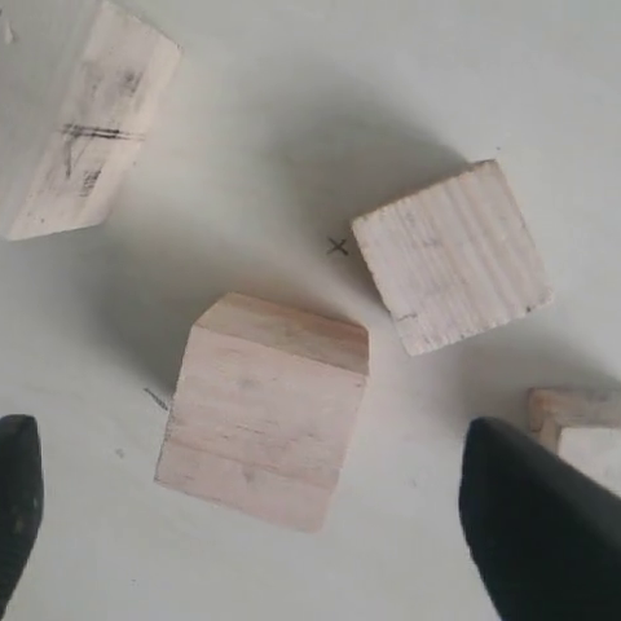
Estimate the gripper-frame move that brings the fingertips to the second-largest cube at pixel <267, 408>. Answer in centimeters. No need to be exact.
1 centimeter right; 4 centimeters down; 8 centimeters forward
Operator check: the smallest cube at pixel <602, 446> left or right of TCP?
right
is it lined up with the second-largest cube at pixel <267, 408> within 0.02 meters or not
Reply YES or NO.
NO
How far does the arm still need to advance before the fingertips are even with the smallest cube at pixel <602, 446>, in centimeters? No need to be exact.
8 centimeters
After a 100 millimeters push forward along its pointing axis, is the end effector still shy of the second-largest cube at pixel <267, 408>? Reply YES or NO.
NO
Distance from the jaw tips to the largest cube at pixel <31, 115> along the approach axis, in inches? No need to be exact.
4 inches
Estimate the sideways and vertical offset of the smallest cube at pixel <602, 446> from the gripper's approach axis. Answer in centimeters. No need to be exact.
12 centimeters right; 5 centimeters down
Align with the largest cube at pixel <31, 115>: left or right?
left
